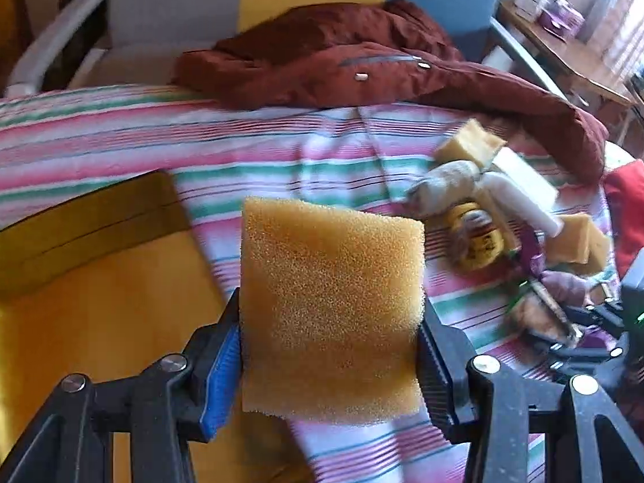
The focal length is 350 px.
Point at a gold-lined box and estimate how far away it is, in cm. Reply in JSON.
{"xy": [67, 316], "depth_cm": 23.8}
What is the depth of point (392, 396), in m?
0.094
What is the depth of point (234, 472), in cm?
20.2
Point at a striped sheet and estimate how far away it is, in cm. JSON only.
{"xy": [67, 139], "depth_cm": 34.5}
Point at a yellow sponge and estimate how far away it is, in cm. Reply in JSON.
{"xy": [330, 310], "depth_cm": 9.6}
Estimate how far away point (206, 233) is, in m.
0.316
